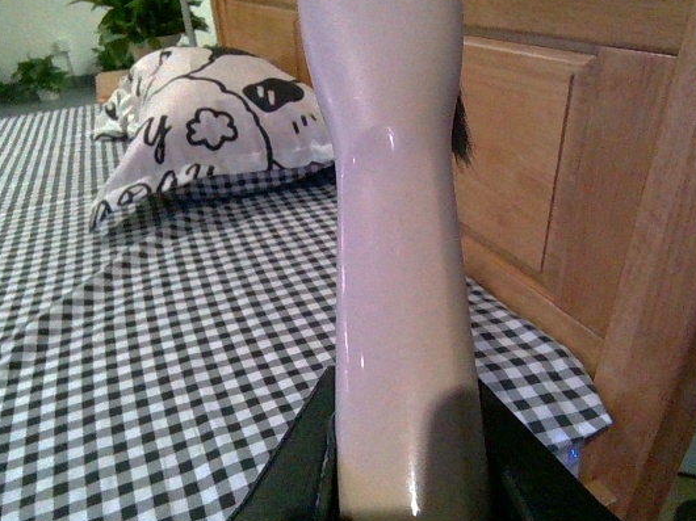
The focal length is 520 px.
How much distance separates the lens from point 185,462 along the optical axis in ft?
1.253

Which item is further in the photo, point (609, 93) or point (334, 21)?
point (609, 93)

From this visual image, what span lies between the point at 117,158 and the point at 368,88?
100.8 centimetres

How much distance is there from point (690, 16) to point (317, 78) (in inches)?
11.57

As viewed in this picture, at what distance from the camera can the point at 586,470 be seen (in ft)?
1.490

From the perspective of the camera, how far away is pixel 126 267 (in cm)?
63.9

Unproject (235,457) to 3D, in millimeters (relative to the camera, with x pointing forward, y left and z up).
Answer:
(381, 83, -145)

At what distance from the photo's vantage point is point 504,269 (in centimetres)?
53.2

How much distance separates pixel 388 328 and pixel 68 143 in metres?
1.190

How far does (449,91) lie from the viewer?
0.105 metres

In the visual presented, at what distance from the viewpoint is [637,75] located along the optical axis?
34.6 cm

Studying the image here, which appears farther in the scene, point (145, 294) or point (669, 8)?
point (145, 294)

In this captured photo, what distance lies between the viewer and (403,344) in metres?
0.080

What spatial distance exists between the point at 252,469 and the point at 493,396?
1.067 ft

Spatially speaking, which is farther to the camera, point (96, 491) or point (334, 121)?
point (96, 491)

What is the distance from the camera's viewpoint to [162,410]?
0.428m

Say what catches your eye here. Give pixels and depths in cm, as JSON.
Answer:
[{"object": "brush", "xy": [401, 211], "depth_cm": 9.1}]

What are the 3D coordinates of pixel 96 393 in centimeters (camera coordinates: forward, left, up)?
(44.9, 21.7, -11.5)
